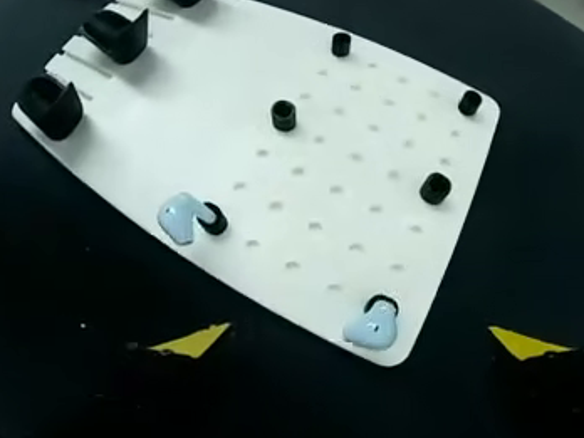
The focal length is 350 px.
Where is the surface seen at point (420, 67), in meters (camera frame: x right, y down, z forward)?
(0.073, -0.089, 0.183)

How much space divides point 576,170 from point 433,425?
0.567 ft

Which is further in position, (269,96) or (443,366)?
(269,96)

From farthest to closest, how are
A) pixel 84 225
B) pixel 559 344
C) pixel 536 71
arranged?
pixel 536 71, pixel 84 225, pixel 559 344

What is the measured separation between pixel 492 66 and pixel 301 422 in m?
0.241

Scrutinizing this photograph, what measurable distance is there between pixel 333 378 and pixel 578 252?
149 mm

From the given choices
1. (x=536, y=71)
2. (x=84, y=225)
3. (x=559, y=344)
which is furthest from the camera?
(x=536, y=71)

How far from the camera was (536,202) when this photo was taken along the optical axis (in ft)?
0.526

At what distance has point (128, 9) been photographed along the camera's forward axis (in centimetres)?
21.9

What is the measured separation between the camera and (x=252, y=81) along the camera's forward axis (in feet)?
0.603

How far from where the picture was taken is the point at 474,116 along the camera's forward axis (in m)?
0.171

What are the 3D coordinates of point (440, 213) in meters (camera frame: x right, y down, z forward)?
(0.068, -0.002, 0.153)

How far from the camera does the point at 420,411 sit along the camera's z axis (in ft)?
0.430

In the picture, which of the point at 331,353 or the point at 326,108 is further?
the point at 326,108

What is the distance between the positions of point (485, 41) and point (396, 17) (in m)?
0.069

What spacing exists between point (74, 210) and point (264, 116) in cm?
11.9

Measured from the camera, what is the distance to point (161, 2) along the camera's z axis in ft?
0.713

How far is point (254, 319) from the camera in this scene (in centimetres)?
15.0

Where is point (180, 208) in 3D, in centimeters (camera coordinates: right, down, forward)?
(-4.1, -0.3, 12.5)

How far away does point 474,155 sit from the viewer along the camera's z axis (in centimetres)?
16.3

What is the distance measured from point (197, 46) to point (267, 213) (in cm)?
12.2

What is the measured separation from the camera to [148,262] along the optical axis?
0.161m

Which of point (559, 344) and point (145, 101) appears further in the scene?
point (145, 101)
